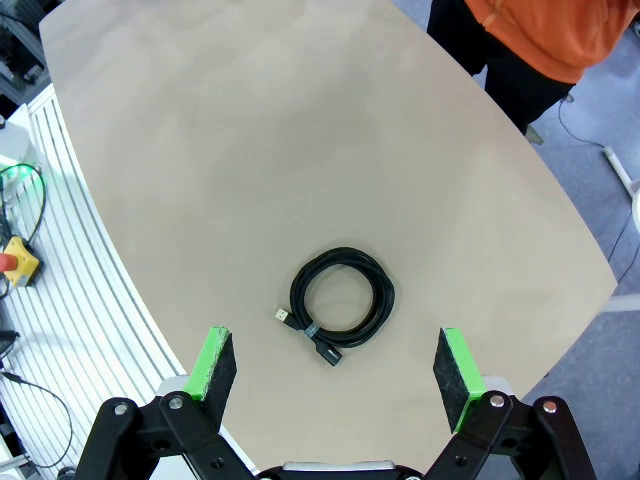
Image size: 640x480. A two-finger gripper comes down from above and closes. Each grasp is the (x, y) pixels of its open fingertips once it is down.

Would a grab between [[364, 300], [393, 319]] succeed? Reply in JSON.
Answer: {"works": true}

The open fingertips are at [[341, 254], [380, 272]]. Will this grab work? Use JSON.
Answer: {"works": false, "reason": "too_narrow"}

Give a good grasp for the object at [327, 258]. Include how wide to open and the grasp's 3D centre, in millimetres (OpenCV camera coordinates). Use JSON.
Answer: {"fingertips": [[356, 315], [380, 336]], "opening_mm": 41, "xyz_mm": [58, 95, 438]}

